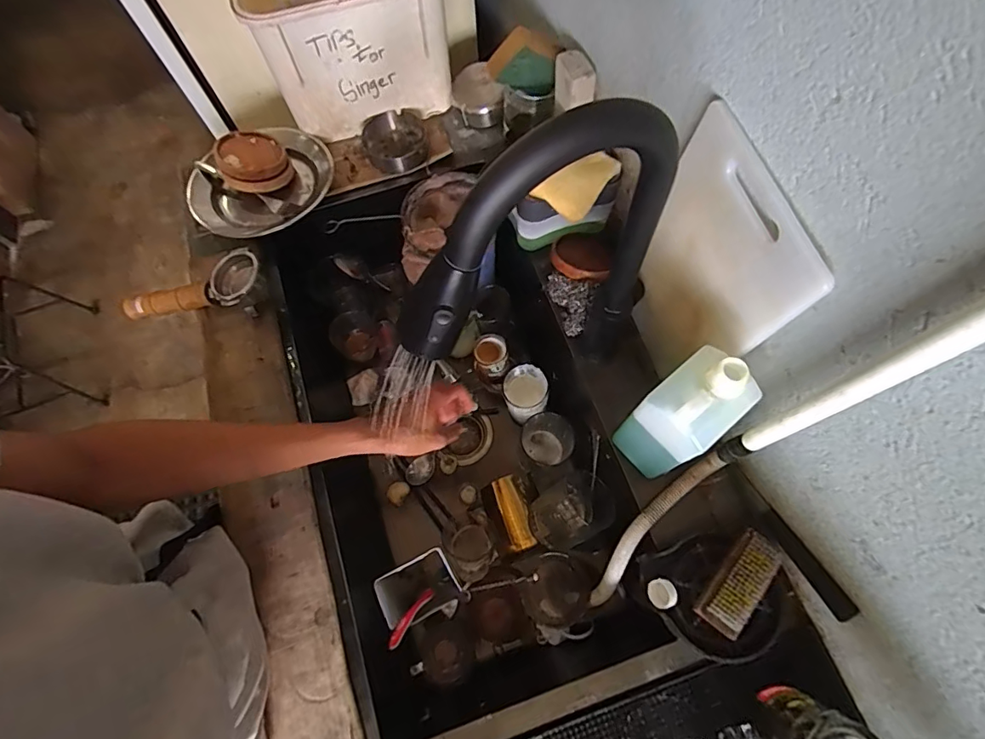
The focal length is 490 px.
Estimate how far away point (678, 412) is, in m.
0.466
